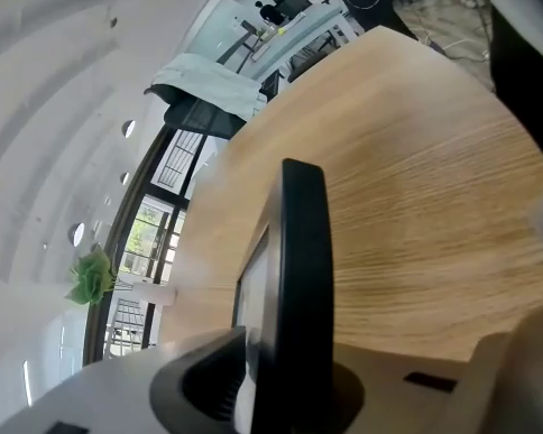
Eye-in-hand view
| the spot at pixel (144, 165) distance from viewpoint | 25.3 in |
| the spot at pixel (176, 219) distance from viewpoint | 28.2 in |
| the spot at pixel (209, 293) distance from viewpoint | 11.8 in |
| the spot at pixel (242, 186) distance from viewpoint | 14.4 in |
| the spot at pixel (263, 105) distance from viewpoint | 31.8 in |
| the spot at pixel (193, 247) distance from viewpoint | 17.8 in |
